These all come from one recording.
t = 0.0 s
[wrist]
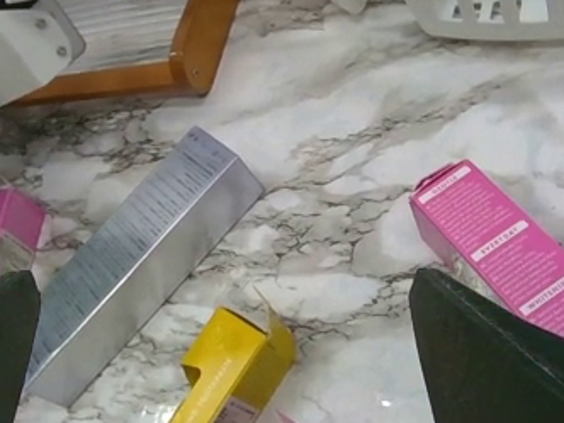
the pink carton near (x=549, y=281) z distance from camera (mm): 268
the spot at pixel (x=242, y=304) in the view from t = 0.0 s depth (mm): 361
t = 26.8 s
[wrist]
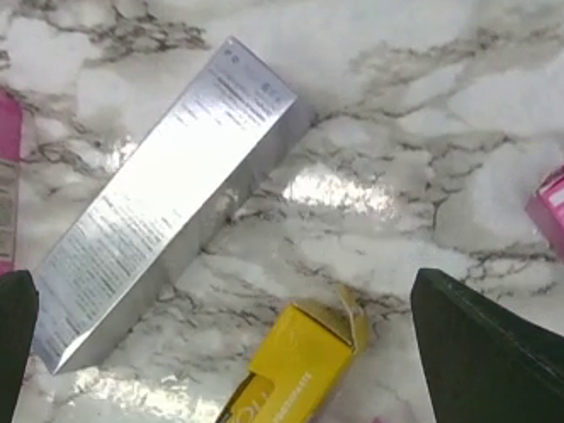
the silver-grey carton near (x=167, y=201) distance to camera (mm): 290
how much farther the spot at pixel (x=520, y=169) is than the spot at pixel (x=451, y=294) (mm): 161
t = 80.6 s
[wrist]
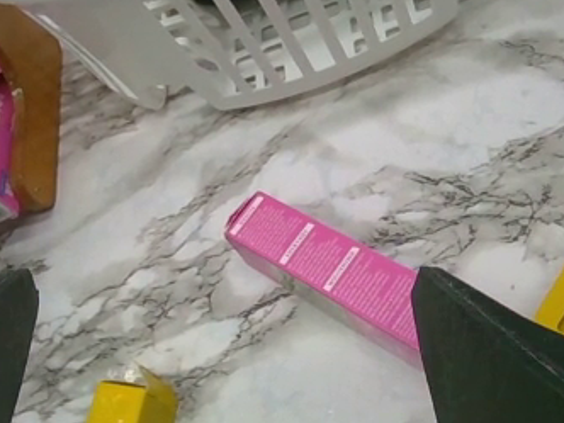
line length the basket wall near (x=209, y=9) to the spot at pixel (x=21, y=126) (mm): 191
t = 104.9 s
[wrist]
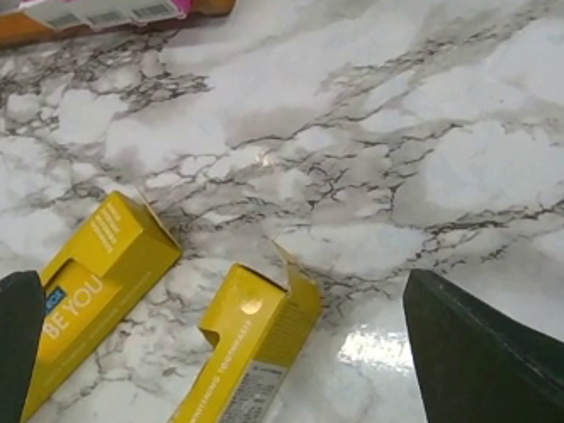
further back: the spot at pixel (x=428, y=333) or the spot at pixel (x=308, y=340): spot at pixel (x=308, y=340)
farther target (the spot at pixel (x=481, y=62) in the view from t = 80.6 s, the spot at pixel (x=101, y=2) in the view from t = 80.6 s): spot at pixel (x=481, y=62) in the view from t = 80.6 s
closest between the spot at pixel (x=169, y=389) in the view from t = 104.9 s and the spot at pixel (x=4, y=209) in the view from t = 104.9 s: spot at pixel (x=169, y=389) in the view from t = 104.9 s
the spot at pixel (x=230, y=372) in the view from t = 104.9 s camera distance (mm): 278
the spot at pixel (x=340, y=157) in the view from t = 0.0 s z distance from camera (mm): 384
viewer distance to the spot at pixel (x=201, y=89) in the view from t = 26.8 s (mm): 290
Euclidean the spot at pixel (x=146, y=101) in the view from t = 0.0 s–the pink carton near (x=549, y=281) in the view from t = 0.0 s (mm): 308
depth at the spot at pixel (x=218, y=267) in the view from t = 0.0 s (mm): 379
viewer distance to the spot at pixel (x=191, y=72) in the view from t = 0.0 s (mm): 431
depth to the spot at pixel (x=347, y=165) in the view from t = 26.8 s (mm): 308
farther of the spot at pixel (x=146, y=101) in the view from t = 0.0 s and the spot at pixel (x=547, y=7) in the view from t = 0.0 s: spot at pixel (x=146, y=101) in the view from t = 0.0 s
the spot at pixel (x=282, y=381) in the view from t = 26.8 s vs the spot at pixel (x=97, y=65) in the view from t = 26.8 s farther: spot at pixel (x=97, y=65) in the view from t = 26.8 s
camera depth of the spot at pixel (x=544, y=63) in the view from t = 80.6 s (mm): 392
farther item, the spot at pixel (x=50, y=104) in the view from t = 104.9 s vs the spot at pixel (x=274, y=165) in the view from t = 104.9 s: spot at pixel (x=50, y=104) in the view from t = 104.9 s
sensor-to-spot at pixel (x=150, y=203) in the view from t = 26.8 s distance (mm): 292
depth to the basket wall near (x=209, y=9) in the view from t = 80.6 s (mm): 384
